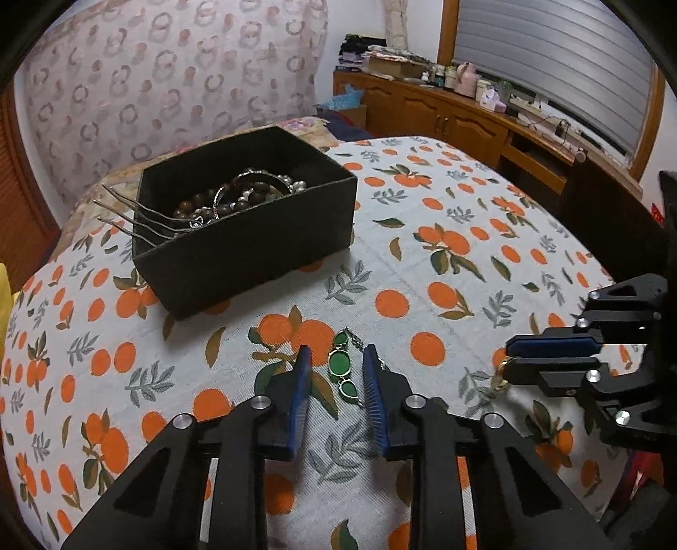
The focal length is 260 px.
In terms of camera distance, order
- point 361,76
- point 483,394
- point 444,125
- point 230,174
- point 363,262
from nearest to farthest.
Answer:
point 483,394 → point 363,262 → point 230,174 → point 444,125 → point 361,76

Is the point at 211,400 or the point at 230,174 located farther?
the point at 230,174

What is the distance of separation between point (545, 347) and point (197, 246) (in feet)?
0.60

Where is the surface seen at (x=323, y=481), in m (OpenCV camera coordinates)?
(-0.007, 0.087, 0.093)

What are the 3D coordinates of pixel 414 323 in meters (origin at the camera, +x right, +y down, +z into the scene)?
(0.044, 0.020, 0.147)

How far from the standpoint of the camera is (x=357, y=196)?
0.740ft

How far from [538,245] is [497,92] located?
5.042ft

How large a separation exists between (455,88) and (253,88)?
1407 millimetres

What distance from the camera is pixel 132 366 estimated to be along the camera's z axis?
0.12 meters

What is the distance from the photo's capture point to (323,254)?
0.17 m

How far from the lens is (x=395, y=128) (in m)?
1.44

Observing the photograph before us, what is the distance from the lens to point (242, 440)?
0.06 meters

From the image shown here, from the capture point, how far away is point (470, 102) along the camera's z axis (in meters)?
1.03

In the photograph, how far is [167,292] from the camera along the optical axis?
11.7 centimetres

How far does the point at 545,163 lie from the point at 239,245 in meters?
1.36

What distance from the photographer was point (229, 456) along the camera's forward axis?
0.177ft

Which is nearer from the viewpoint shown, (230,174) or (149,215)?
(149,215)

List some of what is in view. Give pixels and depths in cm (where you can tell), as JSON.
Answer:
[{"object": "green-stone chain bracelet", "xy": [342, 372]}, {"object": "black box", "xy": [253, 236], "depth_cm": 12.7}, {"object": "wooden cabinet", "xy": [444, 118], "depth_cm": 112.3}, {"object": "ring", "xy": [501, 378]}]
